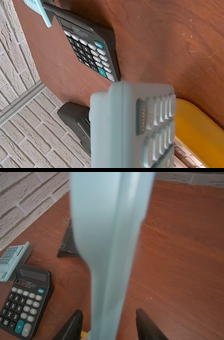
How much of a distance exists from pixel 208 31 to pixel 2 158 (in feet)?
2.933

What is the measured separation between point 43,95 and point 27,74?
143mm

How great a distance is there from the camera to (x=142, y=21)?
26.0cm

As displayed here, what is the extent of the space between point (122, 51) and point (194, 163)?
0.684 feet

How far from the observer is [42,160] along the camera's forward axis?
828 mm

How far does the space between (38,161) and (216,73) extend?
80.9 cm

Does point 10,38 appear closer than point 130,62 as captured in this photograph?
No

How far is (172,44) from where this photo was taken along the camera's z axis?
0.246 m

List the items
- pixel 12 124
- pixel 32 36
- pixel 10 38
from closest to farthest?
pixel 32 36 → pixel 10 38 → pixel 12 124

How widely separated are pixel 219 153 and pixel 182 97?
3.38 inches

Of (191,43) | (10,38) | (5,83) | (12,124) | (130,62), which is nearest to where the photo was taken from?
(191,43)

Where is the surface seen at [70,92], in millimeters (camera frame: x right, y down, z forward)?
(-140, 30, 675)

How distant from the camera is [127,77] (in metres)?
0.361

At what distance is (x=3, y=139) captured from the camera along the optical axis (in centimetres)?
84.7

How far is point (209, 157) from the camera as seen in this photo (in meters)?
0.229

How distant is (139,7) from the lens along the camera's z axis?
24.9 centimetres

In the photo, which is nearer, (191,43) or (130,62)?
(191,43)

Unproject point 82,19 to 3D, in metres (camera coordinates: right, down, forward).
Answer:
(-0.041, -0.080, 0.282)

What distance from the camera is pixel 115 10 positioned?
28.3 centimetres

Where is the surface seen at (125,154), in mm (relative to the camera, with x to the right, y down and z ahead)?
(5, 24, 70)

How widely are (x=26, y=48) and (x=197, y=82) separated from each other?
2.176ft

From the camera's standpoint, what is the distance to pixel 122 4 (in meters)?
0.266

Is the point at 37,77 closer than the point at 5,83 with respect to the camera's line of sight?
No
